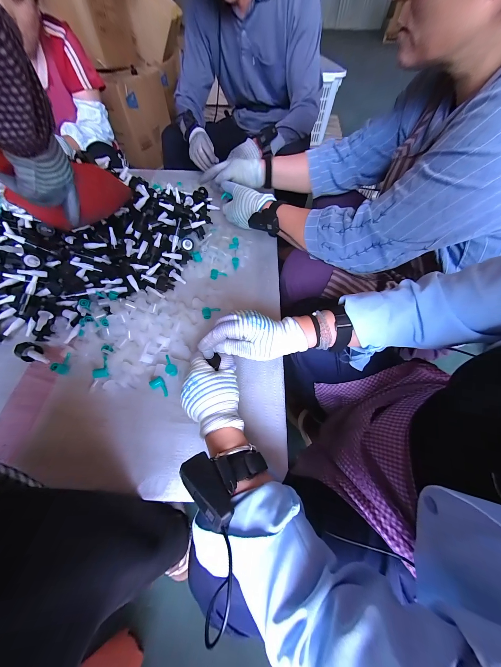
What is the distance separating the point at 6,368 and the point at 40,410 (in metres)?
0.126

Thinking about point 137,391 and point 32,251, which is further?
point 32,251

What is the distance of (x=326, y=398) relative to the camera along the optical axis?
0.493 m

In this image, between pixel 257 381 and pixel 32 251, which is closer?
pixel 257 381

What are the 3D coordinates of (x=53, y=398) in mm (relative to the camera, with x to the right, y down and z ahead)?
(-321, 105, 357)

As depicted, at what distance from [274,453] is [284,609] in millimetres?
151

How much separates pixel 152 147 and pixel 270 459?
1723 mm

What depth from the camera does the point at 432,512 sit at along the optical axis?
0.671ft

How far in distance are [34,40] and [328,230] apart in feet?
3.673

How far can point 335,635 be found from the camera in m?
0.158

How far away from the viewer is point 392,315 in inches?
11.97

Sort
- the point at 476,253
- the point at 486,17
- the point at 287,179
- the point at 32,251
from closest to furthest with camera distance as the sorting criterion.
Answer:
the point at 486,17 < the point at 476,253 < the point at 32,251 < the point at 287,179

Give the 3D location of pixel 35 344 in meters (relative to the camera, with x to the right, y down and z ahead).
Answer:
(-0.386, 0.020, 0.393)

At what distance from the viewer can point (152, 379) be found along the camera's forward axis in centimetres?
37.2

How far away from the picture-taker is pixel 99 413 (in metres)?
0.344

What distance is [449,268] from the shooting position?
42.6 cm

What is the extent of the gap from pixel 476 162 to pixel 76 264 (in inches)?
25.81

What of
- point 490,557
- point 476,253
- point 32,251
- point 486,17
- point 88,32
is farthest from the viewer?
point 88,32

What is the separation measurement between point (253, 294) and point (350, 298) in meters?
0.219

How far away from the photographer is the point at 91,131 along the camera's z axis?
83.4cm

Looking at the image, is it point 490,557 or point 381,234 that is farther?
point 381,234

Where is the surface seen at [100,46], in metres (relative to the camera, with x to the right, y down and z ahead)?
(-0.769, -1.468, 1.120)

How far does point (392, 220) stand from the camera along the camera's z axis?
34.7 centimetres
